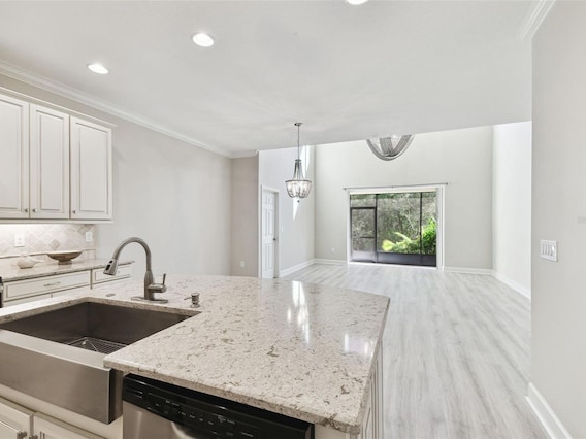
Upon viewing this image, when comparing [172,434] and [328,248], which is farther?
[328,248]

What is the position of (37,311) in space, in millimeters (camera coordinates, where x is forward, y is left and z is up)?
(1348, 1223, -442)

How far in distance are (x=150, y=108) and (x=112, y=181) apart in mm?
1010

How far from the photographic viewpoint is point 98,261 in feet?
10.0

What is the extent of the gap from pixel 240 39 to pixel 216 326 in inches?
83.4

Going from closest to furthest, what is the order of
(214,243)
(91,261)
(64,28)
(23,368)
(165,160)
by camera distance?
(23,368), (64,28), (91,261), (165,160), (214,243)

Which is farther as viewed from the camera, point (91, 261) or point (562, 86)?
point (91, 261)

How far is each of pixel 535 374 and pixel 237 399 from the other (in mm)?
2386

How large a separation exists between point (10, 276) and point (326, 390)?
102 inches

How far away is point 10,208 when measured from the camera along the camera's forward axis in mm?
2267

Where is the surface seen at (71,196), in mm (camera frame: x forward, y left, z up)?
(2742, 2148, 224)

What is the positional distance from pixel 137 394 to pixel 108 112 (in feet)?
12.0

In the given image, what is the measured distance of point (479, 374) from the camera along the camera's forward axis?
8.52 ft

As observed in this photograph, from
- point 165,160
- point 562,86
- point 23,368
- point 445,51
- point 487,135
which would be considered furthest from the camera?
point 487,135

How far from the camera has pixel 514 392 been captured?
233 cm

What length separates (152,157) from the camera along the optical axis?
13.3 ft

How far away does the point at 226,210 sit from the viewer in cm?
585

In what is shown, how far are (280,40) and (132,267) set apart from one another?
3217 millimetres

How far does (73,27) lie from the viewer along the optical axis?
2.06 meters

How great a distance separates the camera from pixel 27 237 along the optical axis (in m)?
2.68

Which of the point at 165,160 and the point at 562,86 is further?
the point at 165,160

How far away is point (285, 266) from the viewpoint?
23.4 feet

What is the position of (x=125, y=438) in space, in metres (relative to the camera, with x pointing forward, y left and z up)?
(0.85, 0.50, -0.65)
